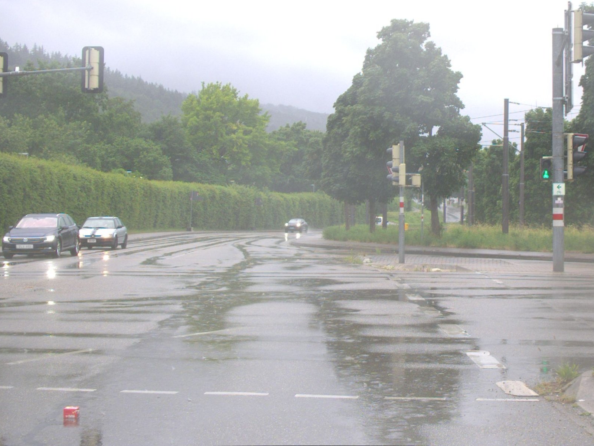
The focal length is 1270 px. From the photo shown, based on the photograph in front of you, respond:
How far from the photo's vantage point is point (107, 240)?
5209 centimetres

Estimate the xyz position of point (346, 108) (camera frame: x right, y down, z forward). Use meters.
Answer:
(2.53, -5.76, 64.43)

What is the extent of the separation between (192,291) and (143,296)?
1453 mm

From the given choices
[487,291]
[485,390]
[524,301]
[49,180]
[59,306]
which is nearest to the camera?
[485,390]

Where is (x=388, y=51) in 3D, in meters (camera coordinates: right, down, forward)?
(3.88, -7.24, 54.13)

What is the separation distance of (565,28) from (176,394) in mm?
23370

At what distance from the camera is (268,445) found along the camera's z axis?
8.12 meters

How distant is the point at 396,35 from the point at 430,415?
152 ft

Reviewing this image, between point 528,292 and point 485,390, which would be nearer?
point 485,390

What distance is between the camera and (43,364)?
12.2 m

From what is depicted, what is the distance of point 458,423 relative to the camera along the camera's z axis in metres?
8.84

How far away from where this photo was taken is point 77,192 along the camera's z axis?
227 feet

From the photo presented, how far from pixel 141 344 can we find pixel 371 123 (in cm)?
3926

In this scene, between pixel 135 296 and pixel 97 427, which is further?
pixel 135 296

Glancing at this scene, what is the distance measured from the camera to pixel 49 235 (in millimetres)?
41940

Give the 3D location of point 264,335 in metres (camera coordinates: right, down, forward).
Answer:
(-0.38, 1.33, 15.14)

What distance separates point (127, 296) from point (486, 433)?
13.3 m

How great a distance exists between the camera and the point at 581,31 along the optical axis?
31.6 m

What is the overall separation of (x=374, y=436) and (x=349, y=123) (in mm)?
56160

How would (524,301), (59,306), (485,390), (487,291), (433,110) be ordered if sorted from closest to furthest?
1. (485,390)
2. (59,306)
3. (524,301)
4. (487,291)
5. (433,110)

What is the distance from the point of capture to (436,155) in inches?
2047

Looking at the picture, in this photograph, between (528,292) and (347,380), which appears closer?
(347,380)

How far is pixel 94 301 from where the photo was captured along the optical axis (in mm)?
19555
